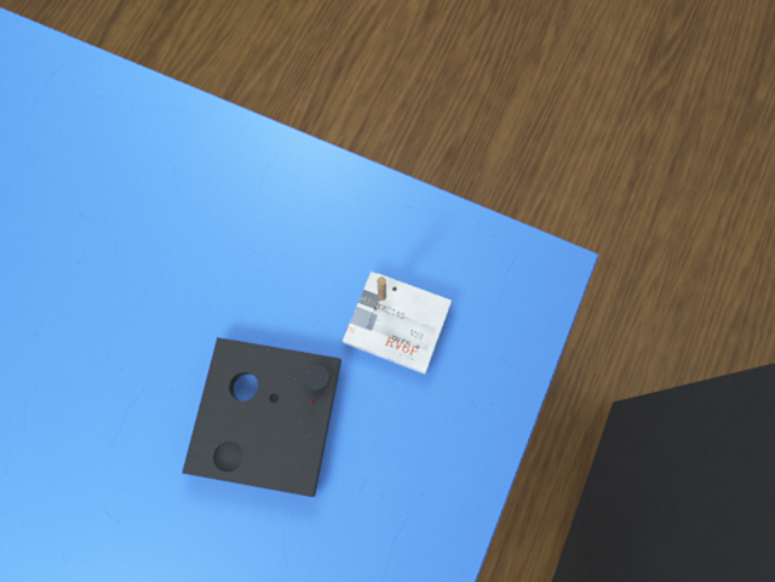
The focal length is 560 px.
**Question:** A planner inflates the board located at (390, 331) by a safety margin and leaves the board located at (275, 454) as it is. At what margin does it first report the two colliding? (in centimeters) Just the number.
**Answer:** 2.1

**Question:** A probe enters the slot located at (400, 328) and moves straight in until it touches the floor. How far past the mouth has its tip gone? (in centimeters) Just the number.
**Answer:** 0.5

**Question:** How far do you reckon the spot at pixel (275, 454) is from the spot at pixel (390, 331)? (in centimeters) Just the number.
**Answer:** 19.5

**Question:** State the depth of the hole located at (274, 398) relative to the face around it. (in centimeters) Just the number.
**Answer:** 0.5

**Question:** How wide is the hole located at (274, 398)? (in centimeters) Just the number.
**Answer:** 1.1

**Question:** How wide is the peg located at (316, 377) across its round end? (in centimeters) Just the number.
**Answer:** 2.9

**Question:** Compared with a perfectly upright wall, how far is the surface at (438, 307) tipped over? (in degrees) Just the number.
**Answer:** 90

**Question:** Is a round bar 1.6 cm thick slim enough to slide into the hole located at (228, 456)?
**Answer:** yes

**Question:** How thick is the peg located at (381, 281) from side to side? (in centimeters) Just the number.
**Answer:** 1.1

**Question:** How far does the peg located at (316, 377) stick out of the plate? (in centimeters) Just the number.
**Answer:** 0.8

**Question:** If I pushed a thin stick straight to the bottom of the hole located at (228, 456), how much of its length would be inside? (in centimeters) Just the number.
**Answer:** 0.6

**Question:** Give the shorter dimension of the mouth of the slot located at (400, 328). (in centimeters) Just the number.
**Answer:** 3.0

